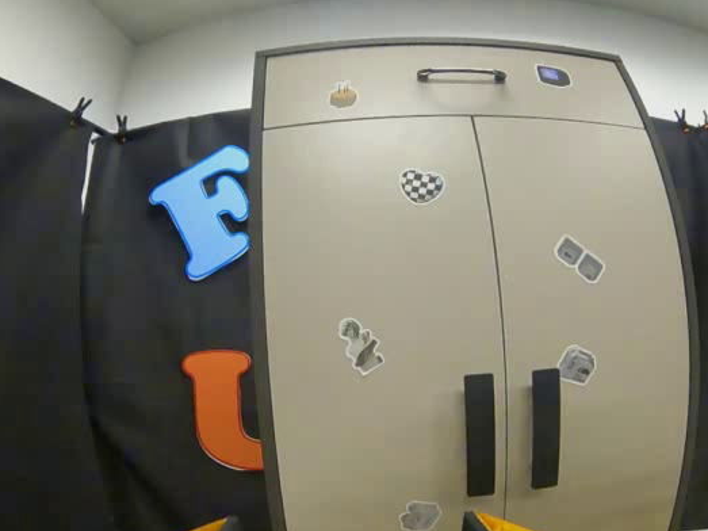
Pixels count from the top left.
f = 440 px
What's the camera depth reading for the surface at x=470, y=251? (in cm) Reply in plain English.
Estimated at 55.8 centimeters.
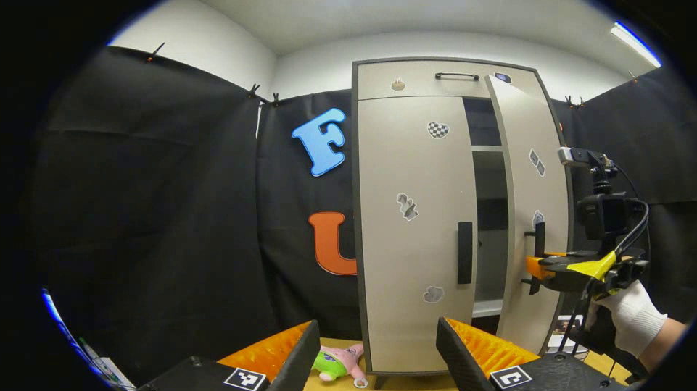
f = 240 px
What's the camera depth reading for the surface at x=341, y=177? (in cm) Reply in plain English.
Estimated at 124.5 centimeters.
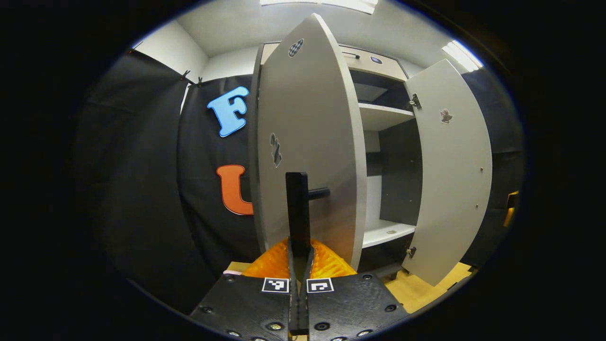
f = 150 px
What's the camera depth reading for the surface at x=391, y=163? (in cm) Reply in plain English.
Estimated at 54.6 centimeters.
